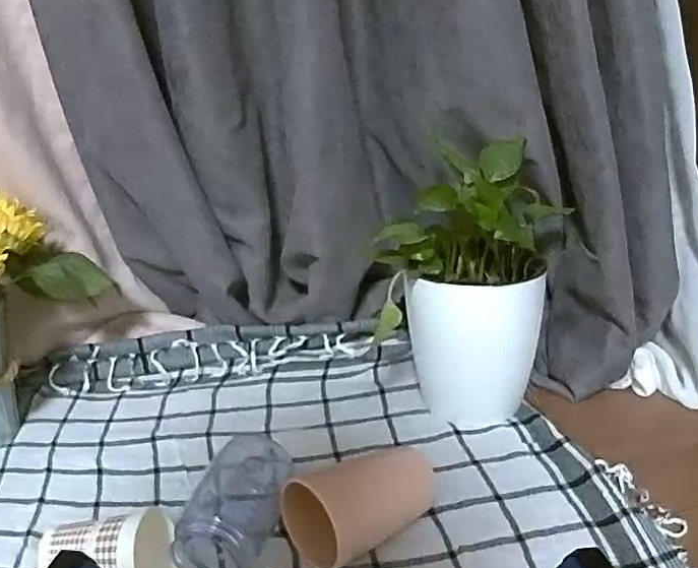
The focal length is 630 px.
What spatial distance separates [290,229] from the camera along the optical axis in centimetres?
70.4

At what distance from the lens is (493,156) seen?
0.610 meters

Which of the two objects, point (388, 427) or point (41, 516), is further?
point (388, 427)

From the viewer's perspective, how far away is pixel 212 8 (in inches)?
24.72

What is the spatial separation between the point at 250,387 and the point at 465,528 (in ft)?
1.109

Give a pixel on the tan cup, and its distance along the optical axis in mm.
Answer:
[358, 504], 424 mm

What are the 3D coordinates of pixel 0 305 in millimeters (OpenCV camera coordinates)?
(-375, 11, 603)

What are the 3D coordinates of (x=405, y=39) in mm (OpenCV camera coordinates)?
(63, -270, 649)

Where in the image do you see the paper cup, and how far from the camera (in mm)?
[117,555], 378 mm

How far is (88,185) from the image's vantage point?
749mm

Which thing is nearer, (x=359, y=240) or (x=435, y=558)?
(x=435, y=558)

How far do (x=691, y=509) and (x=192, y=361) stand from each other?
0.579 meters

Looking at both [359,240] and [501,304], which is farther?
[359,240]

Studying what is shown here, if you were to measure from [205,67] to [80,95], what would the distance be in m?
0.156

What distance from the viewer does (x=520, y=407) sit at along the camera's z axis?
0.637 metres

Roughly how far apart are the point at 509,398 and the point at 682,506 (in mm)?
208

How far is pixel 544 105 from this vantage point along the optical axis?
0.630m

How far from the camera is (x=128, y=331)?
77.8 centimetres

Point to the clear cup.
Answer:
[236, 509]

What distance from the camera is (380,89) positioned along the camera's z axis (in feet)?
2.297
